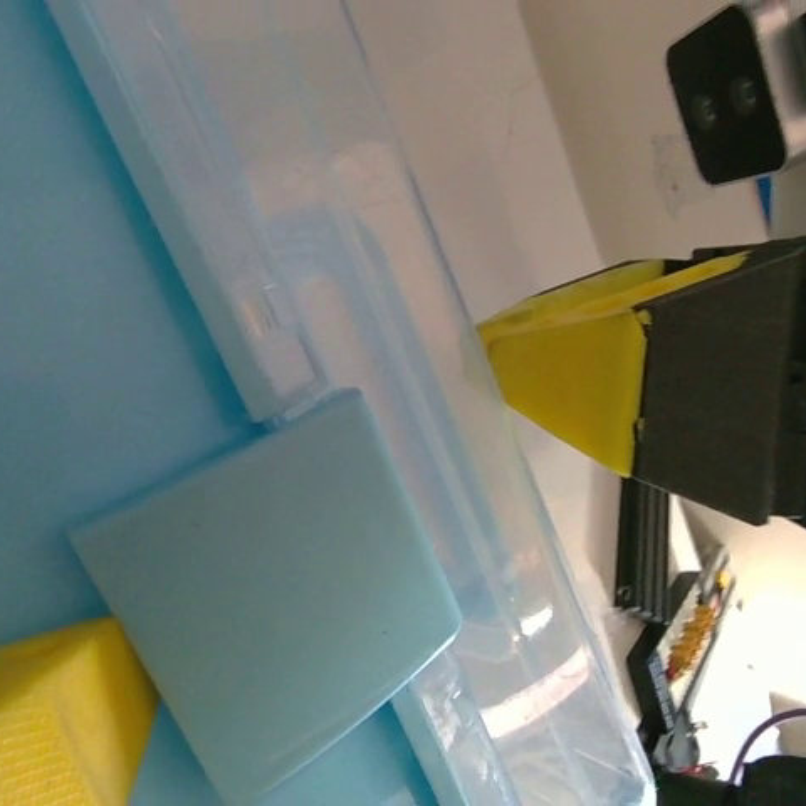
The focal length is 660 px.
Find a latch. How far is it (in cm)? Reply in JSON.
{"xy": [274, 588], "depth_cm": 9.8}
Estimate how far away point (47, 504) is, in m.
0.09
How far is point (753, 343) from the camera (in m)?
0.14
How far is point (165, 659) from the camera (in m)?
0.09
